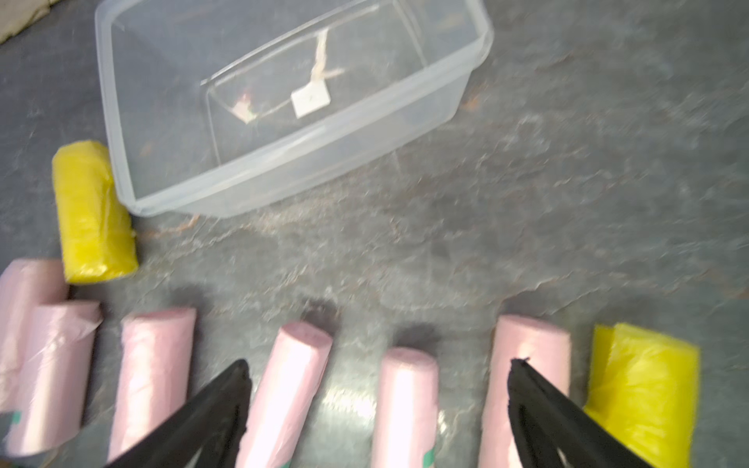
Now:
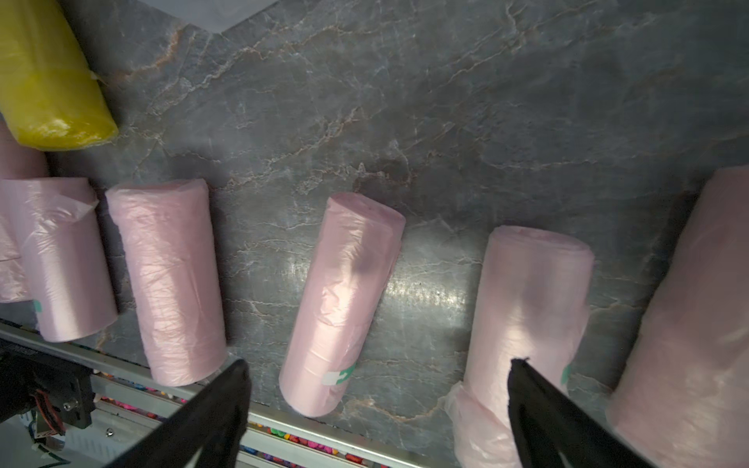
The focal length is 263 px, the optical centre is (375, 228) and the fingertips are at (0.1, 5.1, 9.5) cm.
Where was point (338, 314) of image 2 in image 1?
[277, 417]
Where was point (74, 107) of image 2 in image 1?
[115, 256]
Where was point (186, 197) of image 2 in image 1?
[181, 322]
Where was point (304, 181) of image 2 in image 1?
[267, 312]
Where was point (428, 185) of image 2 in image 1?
[350, 317]
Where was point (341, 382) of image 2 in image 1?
out of view
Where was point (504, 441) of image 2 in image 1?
out of view
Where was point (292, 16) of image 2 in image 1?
[273, 212]
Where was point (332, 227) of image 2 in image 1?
[280, 347]
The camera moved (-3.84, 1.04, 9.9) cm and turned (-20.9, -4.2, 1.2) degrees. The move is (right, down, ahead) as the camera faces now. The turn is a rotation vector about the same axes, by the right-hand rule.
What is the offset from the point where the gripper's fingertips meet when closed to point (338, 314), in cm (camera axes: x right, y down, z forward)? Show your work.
Match in image 1: (277, 417)
Lens distortion: small, but non-square pixels can throw off triangulation
Depth by eye ≈ 14.8 cm
Right of the camera ≈ -2.1 cm
Down from the camera ≈ 4.5 cm
Offset = (right, down, depth) − fingertips = (-2.1, 4.5, 14.8) − (0.1, 5.1, 9.5) = (-2.2, -0.6, 5.3) cm
Would the fingertips close on that exact spot? no
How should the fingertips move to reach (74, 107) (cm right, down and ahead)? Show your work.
Match in image 1: (115, 256)
Lens distortion: small
Corrected for the turn = (115, 256) rotated by (20.9, 4.2, -1.2) degrees = (145, 165)
Shift in x = 145 − 74 = 71 px
Pixels from centre = 145 − 375 = -230 px
Depth = (focal length × move right − pixels from centre × move ahead) ÷ shift = (263 × (-3.84) − (-230) × 9.9) ÷ 71 = (-1009.92 − (-2277)) ÷ 71 = 1267.08 ÷ 71 = 17.8 cm
Right of the camera ≈ -20.5 cm
Down from the camera ≈ -7.7 cm
Offset = (right, down, depth) − fingertips = (-20.5, -7.7, 17.8) − (0.1, 5.1, 9.5) = (-20.6, -12.8, 8.3) cm
Would the fingertips close on that exact spot? no
